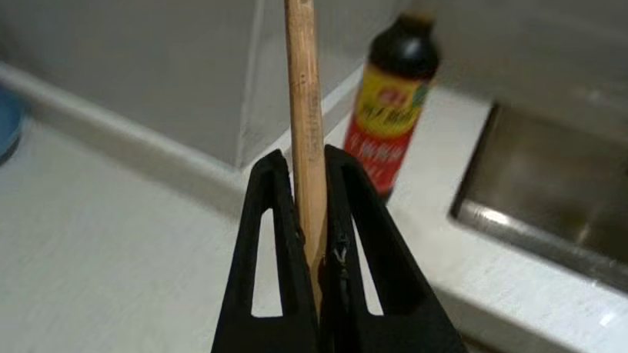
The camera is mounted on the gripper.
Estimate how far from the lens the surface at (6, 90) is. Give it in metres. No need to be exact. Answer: 0.51 metres
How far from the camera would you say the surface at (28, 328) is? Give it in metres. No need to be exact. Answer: 0.32 metres
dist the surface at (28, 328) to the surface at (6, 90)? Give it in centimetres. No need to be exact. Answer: 30 centimetres
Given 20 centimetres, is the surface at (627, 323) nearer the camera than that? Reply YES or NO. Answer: NO
